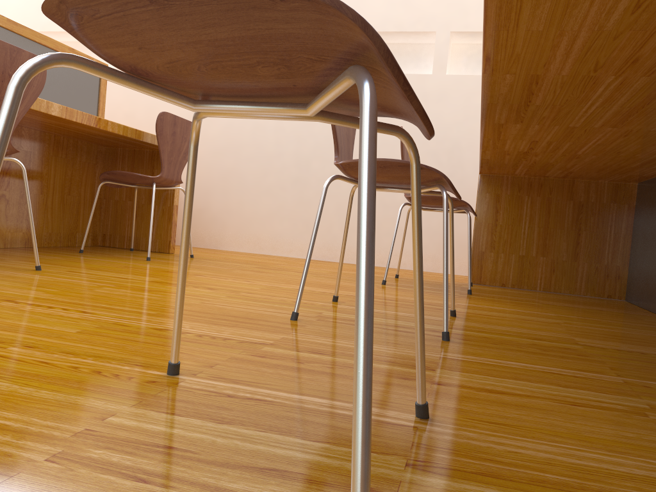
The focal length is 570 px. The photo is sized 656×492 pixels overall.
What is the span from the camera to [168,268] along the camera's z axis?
2.30 metres

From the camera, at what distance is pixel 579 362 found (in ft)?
3.84

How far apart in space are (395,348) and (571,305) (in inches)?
54.9

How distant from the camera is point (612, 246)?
8.87 feet

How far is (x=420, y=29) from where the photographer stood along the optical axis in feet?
11.5

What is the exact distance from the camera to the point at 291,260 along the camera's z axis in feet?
11.3

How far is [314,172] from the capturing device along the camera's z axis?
3.68 m

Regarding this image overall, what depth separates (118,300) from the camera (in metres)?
1.42

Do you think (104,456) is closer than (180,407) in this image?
Yes

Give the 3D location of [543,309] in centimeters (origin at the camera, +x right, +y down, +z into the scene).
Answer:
(78, 23, 206)

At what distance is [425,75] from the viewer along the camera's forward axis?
11.4ft

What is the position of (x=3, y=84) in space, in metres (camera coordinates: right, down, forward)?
(-0.96, -0.48, 1.68)

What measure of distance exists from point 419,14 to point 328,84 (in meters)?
3.31

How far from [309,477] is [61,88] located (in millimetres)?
2882

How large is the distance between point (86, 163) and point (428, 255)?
79.9 inches

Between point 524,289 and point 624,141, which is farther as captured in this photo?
point 524,289

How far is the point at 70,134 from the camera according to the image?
2.72 m

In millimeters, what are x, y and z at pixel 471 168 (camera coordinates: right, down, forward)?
(864, -470, 3428)

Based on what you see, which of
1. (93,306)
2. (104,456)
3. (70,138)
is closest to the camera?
(104,456)

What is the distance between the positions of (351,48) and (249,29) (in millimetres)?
75

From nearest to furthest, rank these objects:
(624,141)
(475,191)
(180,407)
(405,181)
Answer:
(180,407) → (405,181) → (624,141) → (475,191)

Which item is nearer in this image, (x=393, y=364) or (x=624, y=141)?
(x=393, y=364)

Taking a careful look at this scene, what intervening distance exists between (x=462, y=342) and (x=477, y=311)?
598 mm
